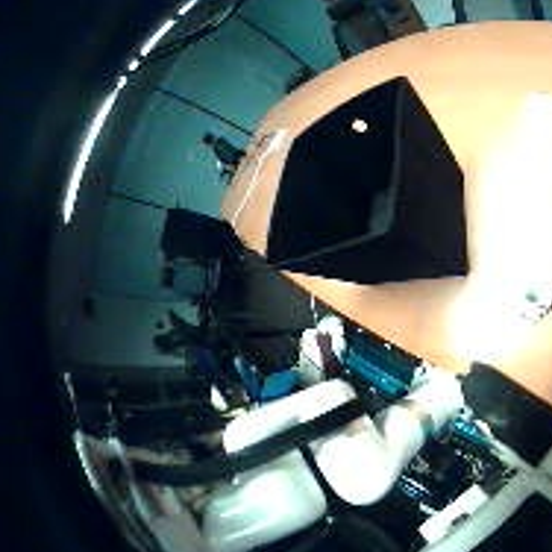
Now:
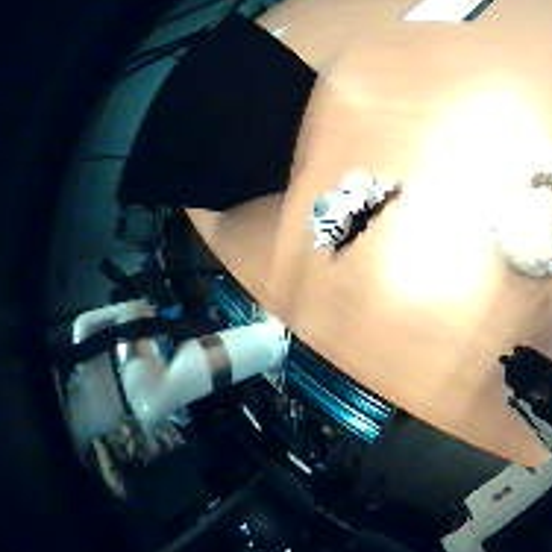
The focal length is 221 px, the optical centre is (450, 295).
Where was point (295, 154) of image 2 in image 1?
[466, 246]
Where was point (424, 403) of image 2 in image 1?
out of view
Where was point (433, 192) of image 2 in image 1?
out of view
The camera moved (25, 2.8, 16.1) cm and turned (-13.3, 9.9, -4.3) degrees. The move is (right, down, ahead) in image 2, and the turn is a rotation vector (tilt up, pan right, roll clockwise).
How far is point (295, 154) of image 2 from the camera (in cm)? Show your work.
In image 1: (466, 246)
Lens distortion: too large to triangulate
Estimated depth ≈ 29.7 cm
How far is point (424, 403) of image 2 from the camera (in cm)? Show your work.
In image 1: out of view, so can't triangulate
Estimated depth ≈ 29.6 cm
